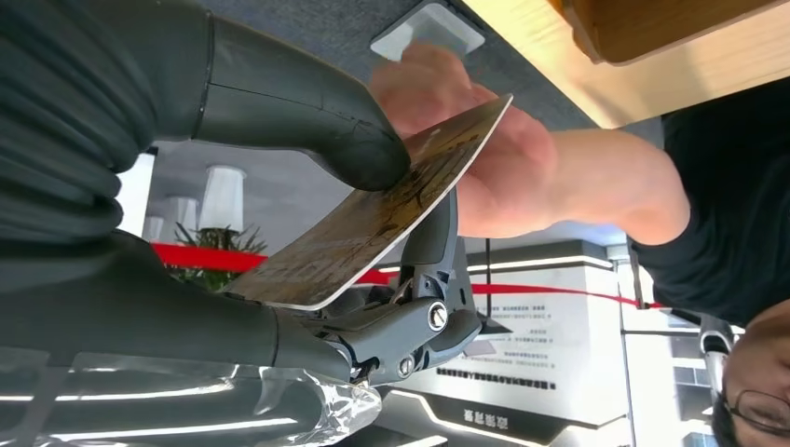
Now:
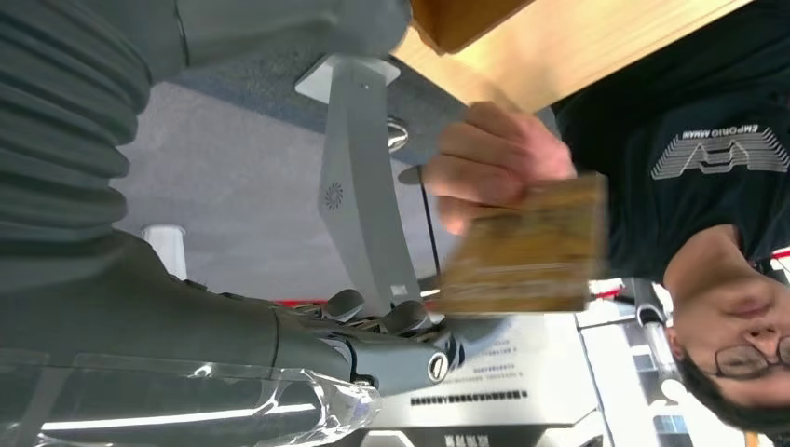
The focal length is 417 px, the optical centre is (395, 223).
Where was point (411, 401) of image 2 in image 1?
[437, 371]
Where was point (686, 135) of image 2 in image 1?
out of view
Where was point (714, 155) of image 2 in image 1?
out of view
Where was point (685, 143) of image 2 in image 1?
out of view
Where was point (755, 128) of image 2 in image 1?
out of view
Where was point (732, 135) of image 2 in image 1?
out of view
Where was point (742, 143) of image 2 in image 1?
out of view
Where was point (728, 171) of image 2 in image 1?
out of view
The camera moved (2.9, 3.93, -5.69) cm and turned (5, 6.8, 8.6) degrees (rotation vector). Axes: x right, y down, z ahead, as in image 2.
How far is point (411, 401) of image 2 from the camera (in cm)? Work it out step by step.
Match in image 1: (437, 371)
Lens distortion: small
Corrected for the turn = (437, 371) rotated by (-5, -6.8, -8.6) degrees = (413, 407)
Shift in y = 407 - 401 = 6 px, too small to triangulate
Estimated depth ≈ 635.1 cm
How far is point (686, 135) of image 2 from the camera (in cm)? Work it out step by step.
Match in image 1: out of view, so can't triangulate
Estimated depth ≈ 70.0 cm
